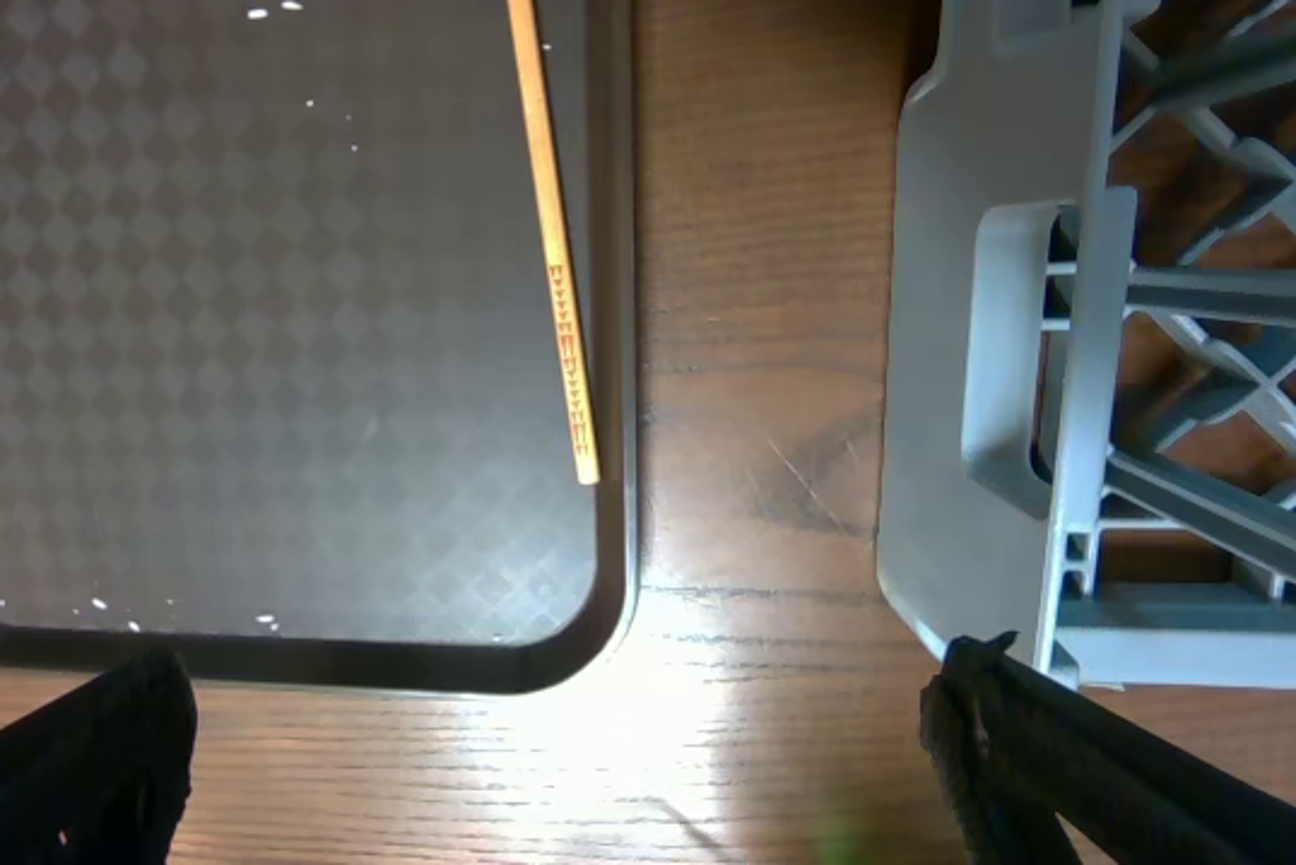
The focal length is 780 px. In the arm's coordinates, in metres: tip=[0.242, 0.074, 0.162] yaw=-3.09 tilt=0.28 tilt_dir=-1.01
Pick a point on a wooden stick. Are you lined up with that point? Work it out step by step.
Wooden stick: pixel (567, 343)
Spot straight below the gripper: (620, 437)
Error right in the image ≈ -0.017 m
Error up in the image ≈ 0.031 m
Image right, in the arm's axes = (cos(yaw), sin(yaw)) = (cos(-3.09), sin(-3.09)) = (-0.999, -0.052)
Image up, in the arm's axes = (-sin(yaw), cos(yaw)) = (0.052, -0.999)
Move = error right × image right + error up × image up = -0.017 × (-0.999, -0.052) + 0.031 × (0.052, -0.999) = (0.019, -0.030) m
New position = tip + move = (0.242, 0.074) + (0.019, -0.030) = (0.261, 0.044) m
Distance to move = √(0.019² + (-0.030)²) = 0.036 m
Lined up (within 0.02 m)? 0.036 ≥ 0.02, so no
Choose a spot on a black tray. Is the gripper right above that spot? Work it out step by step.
Black tray: pixel (160, 218)
Spot straight below the gripper: (620, 437)
Error right in the image ≈ -0.159 m
Error up in the image ≈ 0.072 m
Image right, in the arm's axes = (cos(yaw), sin(yaw)) = (cos(-3.09), sin(-3.09)) = (-0.999, -0.052)
Image up, in the arm's axes = (-sin(yaw), cos(yaw)) = (0.052, -0.999)
Move = error right × image right + error up × image up = -0.159 × (-0.999, -0.052) + 0.072 × (0.052, -0.999) = (0.163, -0.064) m
New position = tip + move = (0.242, 0.074) + (0.163, -0.064) = (0.405, 0.010) m
Distance to move = √(0.163² + (-0.064)²) = 0.175 m
Lined up (within 0.02 m)? 0.175 ≥ 0.02, so no
